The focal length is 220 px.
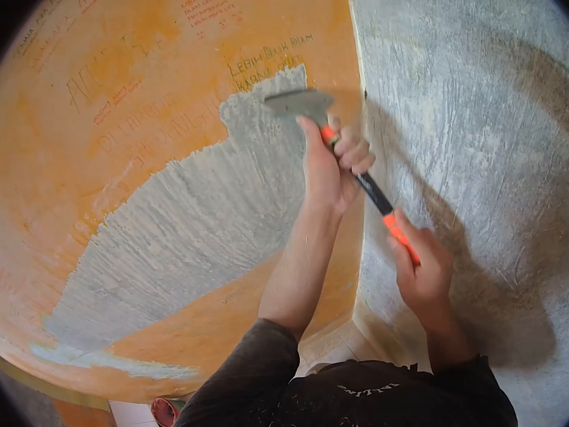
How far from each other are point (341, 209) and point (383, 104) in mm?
181

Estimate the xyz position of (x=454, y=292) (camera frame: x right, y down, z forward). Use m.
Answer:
(0.320, 0.148, 0.301)

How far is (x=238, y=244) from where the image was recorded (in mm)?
414

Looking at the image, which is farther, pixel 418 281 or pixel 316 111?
pixel 316 111

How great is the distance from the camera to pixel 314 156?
24.7 cm

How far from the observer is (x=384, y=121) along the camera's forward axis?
302mm

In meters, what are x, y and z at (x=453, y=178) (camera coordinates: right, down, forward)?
(0.225, -0.049, 0.226)

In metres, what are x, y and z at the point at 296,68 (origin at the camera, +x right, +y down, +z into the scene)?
(0.013, -0.193, 0.247)

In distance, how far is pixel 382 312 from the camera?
80.9 centimetres

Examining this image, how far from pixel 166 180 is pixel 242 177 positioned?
0.115 meters

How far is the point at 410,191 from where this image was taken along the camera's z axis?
0.331 metres

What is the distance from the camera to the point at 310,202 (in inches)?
10.48

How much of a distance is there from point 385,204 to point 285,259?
157mm

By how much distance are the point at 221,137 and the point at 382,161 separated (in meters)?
0.280

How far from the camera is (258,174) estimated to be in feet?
1.099

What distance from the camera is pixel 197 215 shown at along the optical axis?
1.076 ft

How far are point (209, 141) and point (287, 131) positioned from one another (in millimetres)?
114

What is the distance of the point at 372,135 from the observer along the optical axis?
349 millimetres

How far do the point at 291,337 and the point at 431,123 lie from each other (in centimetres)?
37.4

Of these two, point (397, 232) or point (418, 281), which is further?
point (397, 232)
